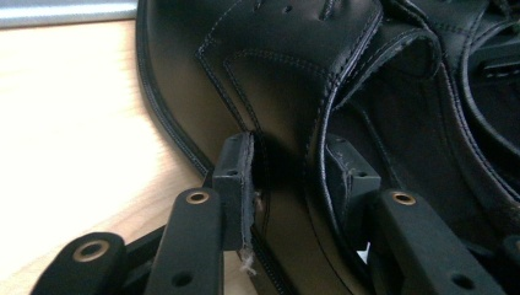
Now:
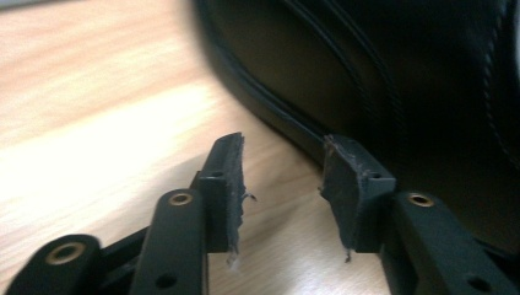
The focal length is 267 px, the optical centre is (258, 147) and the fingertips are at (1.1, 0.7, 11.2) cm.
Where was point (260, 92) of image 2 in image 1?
[179, 135]
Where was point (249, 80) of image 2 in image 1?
[173, 124]
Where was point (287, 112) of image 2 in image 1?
[194, 153]
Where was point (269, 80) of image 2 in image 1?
[185, 124]
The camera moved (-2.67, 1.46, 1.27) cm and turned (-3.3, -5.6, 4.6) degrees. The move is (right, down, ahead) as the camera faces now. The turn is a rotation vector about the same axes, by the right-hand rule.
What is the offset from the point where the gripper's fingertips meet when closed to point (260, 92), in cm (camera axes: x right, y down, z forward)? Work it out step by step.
Match in image 1: (179, 135)
Lens distortion: small
Without the rotation = (179, 135) rotated by (3.3, 5.6, -4.6) degrees = (205, 125)
Disparity in x = 205 - 260 = -55 px
Pixels from centre = 205 - 258 = -53 px
Depth = (focal length * move right - pixels from centre * move ahead) / disparity = (267 * (-2.67) - (-53) * 1.27) / (-55) = (-712.89 - (-67.31)) / (-55) = -645.58 / (-55) = 11.7 cm
Right of the camera = (x - centre x) * depth / focal length = (260 - 258) * 11.7 / 267 = 0.1 cm
Down from the camera = (y - centre y) * depth / focal length = (92 - 147) * 11.7 / 267 = -2.4 cm
Offset = (right, down, depth) - fingertips = (0.1, -2.4, 11.7) - (1.1, 0.7, 11.2) = (-1.0, -3.1, 0.5) cm
Between the fingers? no
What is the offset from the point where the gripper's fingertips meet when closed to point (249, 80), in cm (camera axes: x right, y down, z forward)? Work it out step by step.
Match in image 1: (173, 124)
Lens distortion: small
Without the rotation = (173, 124) rotated by (3.3, 5.6, -4.6) degrees = (198, 115)
Disparity in x = 198 - 249 = -51 px
Pixels from centre = 198 - 258 = -60 px
Depth = (focal length * move right - pixels from centre * move ahead) / disparity = (267 * (-2.67) - (-60) * 1.27) / (-51) = (-712.89 - (-76.2)) / (-51) = -636.69 / (-51) = 12.5 cm
Right of the camera = (x - centre x) * depth / focal length = (249 - 258) * 12.5 / 267 = -0.4 cm
Down from the camera = (y - centre y) * depth / focal length = (80 - 147) * 12.5 / 267 = -3.1 cm
Offset = (right, down, depth) - fingertips = (-0.4, -3.1, 12.5) - (1.1, 0.7, 11.2) = (-1.5, -3.8, 1.3) cm
Between the fingers? no
